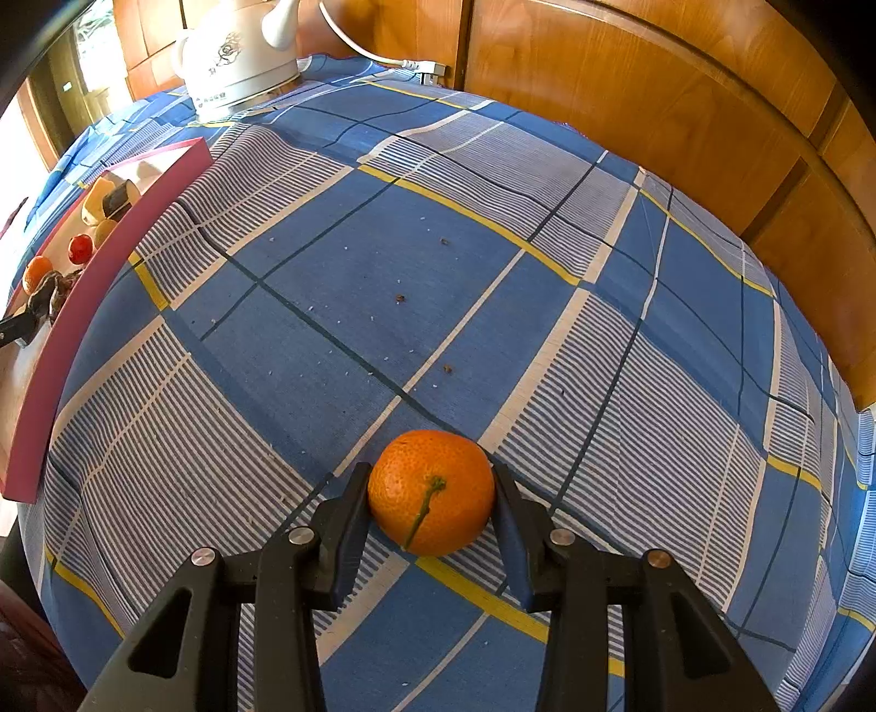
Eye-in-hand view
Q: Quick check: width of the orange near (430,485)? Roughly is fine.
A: About 4cm across.
